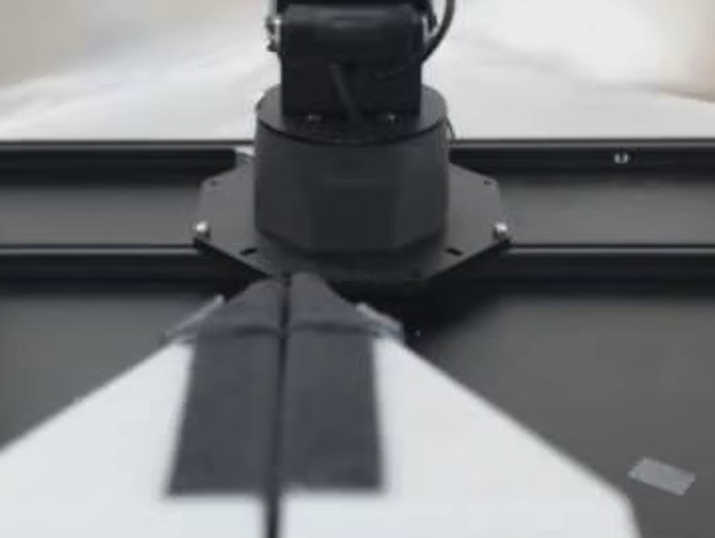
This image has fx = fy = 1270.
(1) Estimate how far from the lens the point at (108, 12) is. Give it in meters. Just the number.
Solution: 0.994
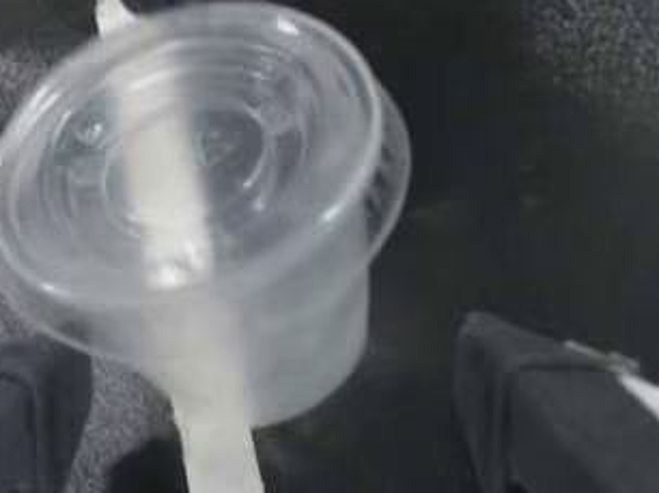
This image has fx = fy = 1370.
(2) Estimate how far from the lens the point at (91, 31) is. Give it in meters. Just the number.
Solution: 0.192
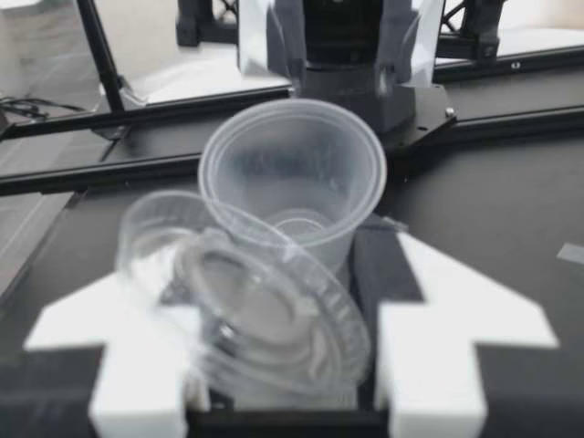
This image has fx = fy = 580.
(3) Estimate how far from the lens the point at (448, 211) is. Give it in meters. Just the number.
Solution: 0.498
